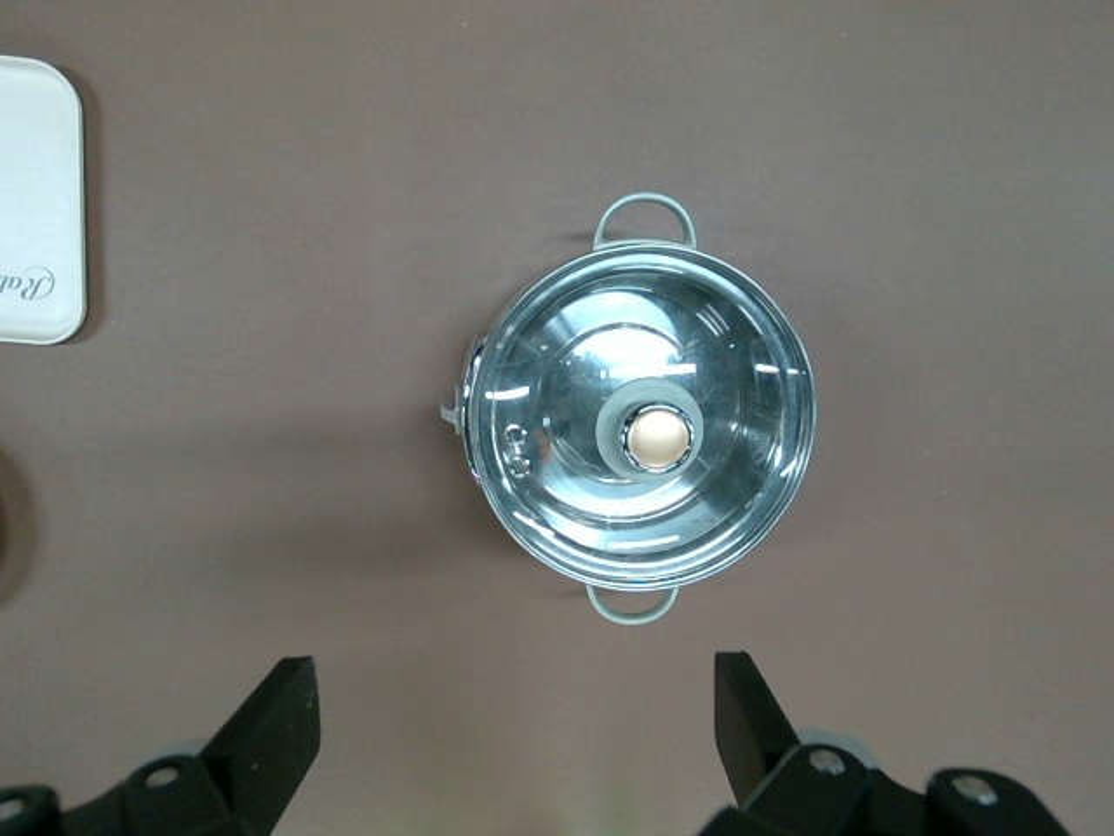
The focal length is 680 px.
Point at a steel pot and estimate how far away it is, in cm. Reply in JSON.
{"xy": [632, 410], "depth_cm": 42.4}
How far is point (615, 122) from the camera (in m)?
0.560
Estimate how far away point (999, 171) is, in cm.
58.2
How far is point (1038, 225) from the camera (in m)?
0.591
